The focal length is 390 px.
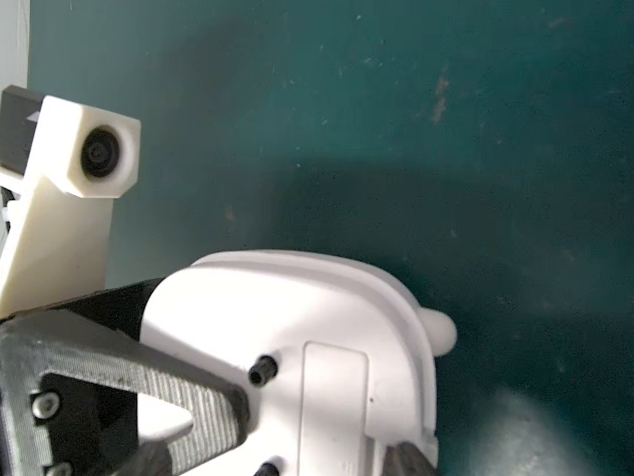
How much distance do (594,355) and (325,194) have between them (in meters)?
0.098

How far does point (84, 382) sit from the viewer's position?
0.369 ft

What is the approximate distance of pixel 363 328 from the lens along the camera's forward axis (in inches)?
3.84

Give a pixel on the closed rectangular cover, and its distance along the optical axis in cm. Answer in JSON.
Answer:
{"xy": [332, 446], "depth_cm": 10.0}

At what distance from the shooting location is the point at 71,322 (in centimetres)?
11.4

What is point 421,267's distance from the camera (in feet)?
0.459

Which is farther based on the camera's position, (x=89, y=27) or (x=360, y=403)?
(x=89, y=27)

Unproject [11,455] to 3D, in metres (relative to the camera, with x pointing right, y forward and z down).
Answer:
(-0.091, 0.103, 0.061)

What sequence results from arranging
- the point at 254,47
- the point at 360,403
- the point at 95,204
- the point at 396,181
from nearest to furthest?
1. the point at 360,403
2. the point at 95,204
3. the point at 396,181
4. the point at 254,47

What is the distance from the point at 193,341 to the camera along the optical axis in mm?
111

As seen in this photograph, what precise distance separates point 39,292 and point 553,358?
158 mm

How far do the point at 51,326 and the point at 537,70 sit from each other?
0.161 metres

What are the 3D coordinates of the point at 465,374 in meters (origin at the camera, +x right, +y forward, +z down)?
(0.045, 0.130, 0.040)

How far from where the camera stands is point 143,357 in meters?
0.108

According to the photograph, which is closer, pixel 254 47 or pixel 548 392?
pixel 548 392

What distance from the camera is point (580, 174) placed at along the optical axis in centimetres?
11.6

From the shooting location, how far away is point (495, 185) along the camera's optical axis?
128 millimetres

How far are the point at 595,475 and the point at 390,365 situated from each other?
2.41 inches
